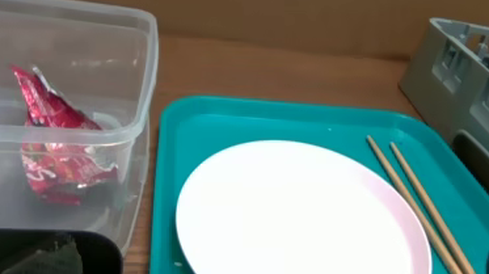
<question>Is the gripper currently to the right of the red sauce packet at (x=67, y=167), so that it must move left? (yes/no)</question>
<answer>yes</answer>
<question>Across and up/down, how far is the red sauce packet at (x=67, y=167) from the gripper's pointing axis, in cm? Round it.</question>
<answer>left: 11, down: 5</answer>
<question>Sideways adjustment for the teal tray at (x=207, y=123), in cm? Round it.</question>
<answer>left: 8</answer>
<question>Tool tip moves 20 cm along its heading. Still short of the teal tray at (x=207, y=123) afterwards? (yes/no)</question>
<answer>yes</answer>
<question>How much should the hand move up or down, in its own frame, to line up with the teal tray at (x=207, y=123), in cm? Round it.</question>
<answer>down: 13</answer>
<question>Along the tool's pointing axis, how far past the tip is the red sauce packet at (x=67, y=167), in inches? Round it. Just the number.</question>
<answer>5</answer>
